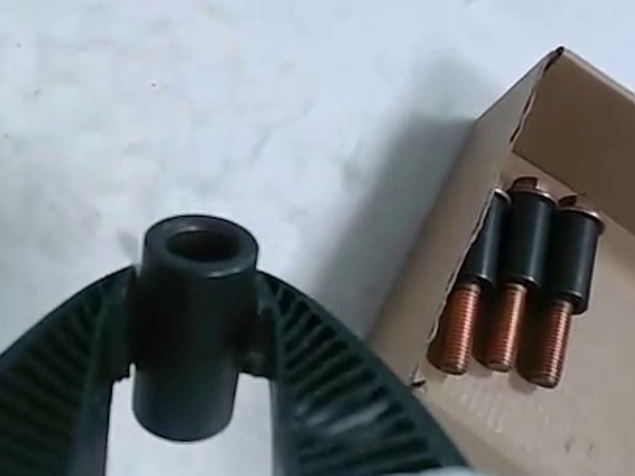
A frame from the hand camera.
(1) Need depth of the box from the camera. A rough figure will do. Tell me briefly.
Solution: It's 26 cm away.
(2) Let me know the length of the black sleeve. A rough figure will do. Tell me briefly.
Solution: 4 cm.
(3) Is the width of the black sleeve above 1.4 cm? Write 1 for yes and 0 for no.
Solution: 1
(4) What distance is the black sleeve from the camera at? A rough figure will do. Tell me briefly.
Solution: Close to 12 cm.
